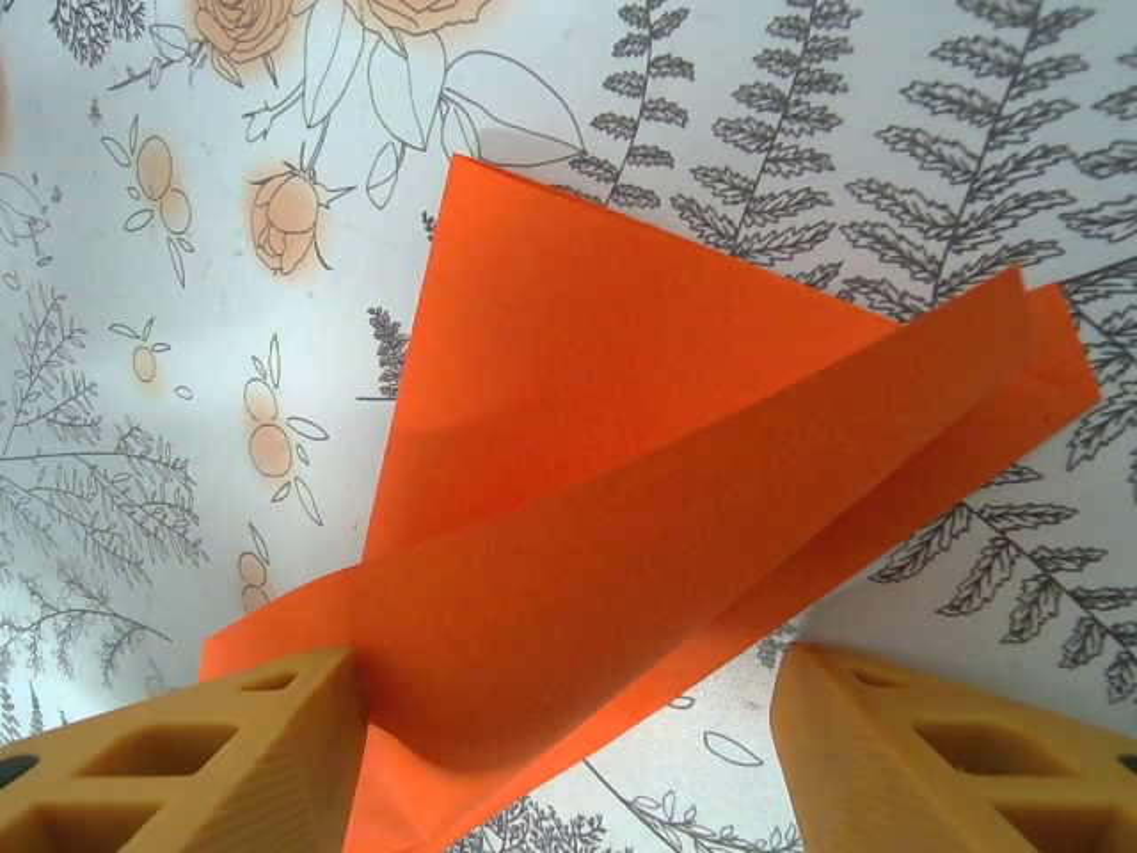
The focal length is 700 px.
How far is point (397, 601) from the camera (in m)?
0.088
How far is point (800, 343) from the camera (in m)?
0.082
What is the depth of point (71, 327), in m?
0.166
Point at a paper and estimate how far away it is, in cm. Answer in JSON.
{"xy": [743, 436], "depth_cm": 7.1}
